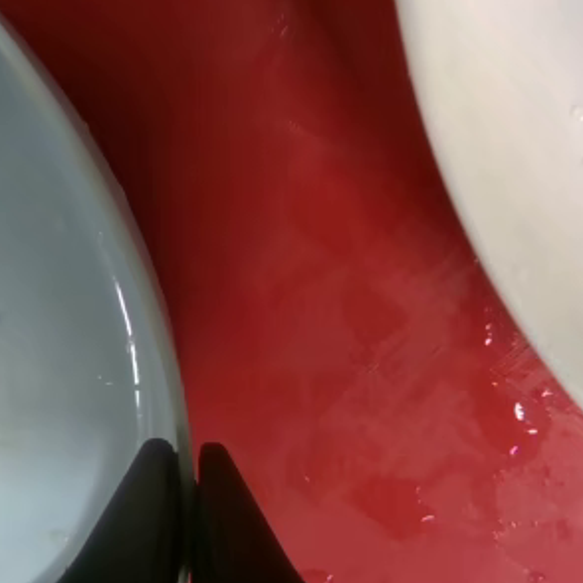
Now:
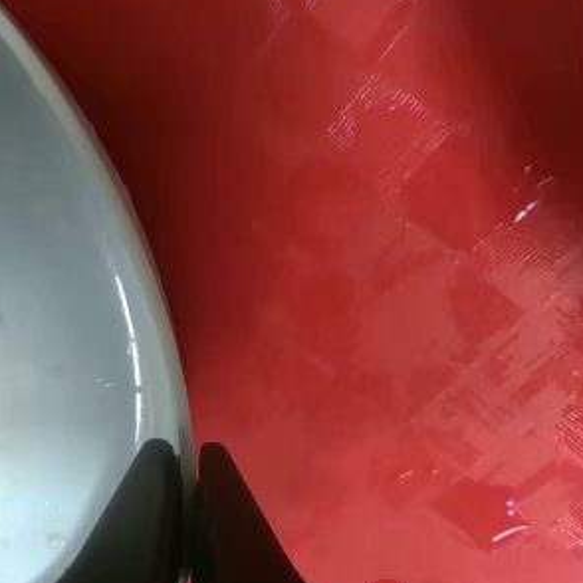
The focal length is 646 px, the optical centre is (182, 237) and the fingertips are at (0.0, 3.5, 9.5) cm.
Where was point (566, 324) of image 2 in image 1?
[449, 326]
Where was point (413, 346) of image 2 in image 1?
[314, 351]
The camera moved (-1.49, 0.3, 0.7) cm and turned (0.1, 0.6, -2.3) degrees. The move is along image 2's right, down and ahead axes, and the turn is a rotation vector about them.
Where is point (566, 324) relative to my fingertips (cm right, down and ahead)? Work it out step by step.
Same point in image 1: (449, 326)
Lens distortion: small
Corrected for the turn = (449, 326) rotated by (-0.1, -0.6, 2.3) degrees = (437, 337)
Shift in x = 437 - 566 = -129 px
Pixels from centre = 437 - 182 = 255 px
Depth = (focal length * move right - pixels from centre * move ahead) / shift = (646 * (-1.49) - 255 * 0.7) / (-129) = (-962.54 - 178.5) / (-129) = -1141.04 / (-129) = 8.8 cm
Right of the camera = (x - centre x) * depth / focal length = (566 - 182) * 8.8 / 646 = 5.2 cm
Down from the camera = (y - centre y) * depth / focal length = (324 - 237) * 8.8 / 646 = 1.2 cm
From the fingertips = (right, down, depth) - fingertips = (5.2, 1.2, 8.8) - (0.0, 3.5, 9.5) = (5.2, -2.3, -0.7) cm
Is that point where the fingertips would close? no
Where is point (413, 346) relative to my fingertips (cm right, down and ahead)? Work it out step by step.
Same point in image 1: (314, 351)
Lens distortion: small
Corrected for the turn = (314, 351) rotated by (-0.1, -0.6, 2.3) degrees = (302, 357)
Shift in x = 302 - 413 = -111 px
Pixels from centre = 302 - 182 = 120 px
Depth = (focal length * move right - pixels from centre * move ahead) / shift = (646 * (-1.49) - 120 * 0.7) / (-111) = (-962.54 - 84) / (-111) = -1046.54 / (-111) = 9.4 cm
Right of the camera = (x - centre x) * depth / focal length = (413 - 182) * 9.4 / 646 = 3.4 cm
Down from the camera = (y - centre y) * depth / focal length = (346 - 237) * 9.4 / 646 = 1.6 cm
From the fingertips = (right, down, depth) - fingertips = (3.4, 1.6, 9.4) - (0.0, 3.5, 9.5) = (3.4, -1.9, -0.1) cm
Is that point where the fingertips would close? maybe
